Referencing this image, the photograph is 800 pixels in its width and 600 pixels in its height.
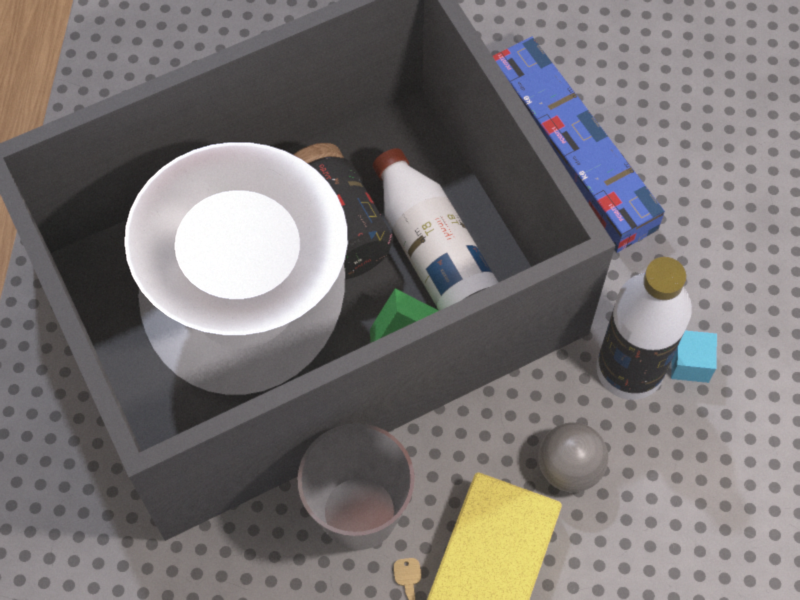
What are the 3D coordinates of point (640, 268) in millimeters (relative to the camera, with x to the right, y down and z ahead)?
(213, -28, 1273)

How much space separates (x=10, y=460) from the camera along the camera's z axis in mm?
1199

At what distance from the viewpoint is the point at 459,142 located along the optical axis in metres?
1.309

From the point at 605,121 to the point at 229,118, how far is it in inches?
13.92

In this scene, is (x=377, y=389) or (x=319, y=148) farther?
(x=319, y=148)

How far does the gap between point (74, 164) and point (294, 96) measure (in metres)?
0.201

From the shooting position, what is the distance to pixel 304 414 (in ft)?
3.537

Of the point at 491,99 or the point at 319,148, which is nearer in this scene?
the point at 491,99

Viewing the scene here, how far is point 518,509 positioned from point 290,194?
0.314 metres

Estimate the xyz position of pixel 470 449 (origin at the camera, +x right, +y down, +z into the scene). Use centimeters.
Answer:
(5.9, 12.5, 120.3)

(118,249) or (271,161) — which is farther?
(118,249)

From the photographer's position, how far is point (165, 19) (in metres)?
1.386

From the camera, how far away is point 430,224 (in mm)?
1225

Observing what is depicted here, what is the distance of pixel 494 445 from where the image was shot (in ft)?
3.950

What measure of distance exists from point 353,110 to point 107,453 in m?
0.382

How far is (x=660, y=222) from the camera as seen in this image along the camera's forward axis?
1273 millimetres

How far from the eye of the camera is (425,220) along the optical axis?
1.227m
